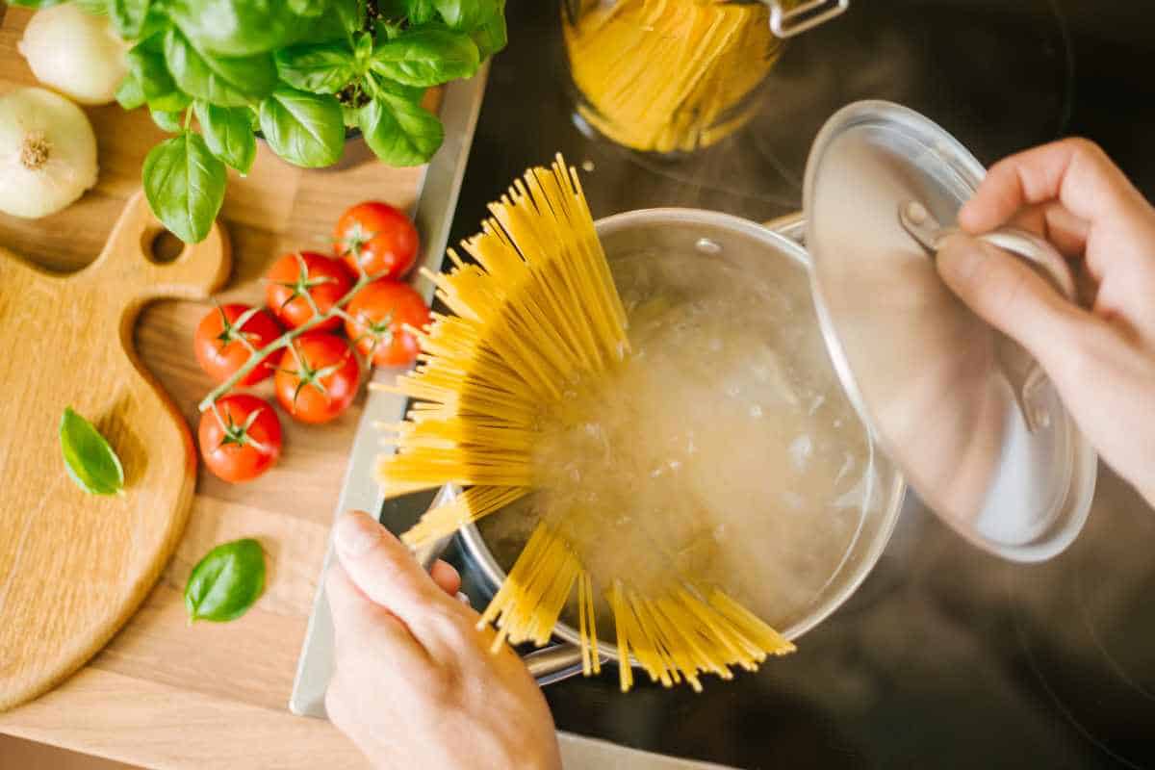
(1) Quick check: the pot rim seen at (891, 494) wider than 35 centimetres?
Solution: no
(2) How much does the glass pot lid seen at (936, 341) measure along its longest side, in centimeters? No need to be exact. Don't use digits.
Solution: twenty centimetres
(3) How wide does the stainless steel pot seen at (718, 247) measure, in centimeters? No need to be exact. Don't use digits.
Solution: twenty-one centimetres
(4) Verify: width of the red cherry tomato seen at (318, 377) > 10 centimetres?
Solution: no
